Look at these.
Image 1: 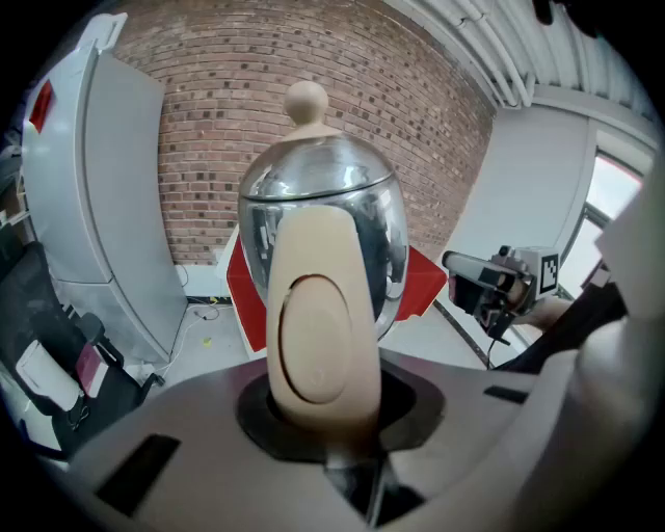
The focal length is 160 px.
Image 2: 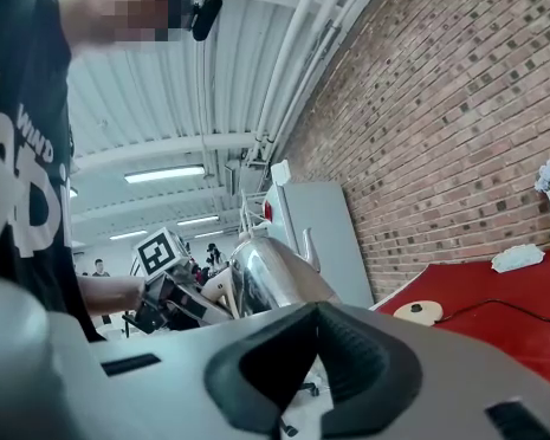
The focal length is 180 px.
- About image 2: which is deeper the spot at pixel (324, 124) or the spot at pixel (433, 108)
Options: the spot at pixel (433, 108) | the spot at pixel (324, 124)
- the spot at pixel (324, 124)
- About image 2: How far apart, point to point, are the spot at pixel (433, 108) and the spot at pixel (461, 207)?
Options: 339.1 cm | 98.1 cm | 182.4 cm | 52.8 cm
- 52.8 cm
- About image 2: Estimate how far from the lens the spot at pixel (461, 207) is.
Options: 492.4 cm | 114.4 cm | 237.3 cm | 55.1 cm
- 55.1 cm
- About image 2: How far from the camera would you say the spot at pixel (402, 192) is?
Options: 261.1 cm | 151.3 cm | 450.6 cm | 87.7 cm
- 87.7 cm
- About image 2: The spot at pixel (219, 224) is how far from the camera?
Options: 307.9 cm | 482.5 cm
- 482.5 cm
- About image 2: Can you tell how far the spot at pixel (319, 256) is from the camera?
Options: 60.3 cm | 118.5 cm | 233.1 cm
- 118.5 cm
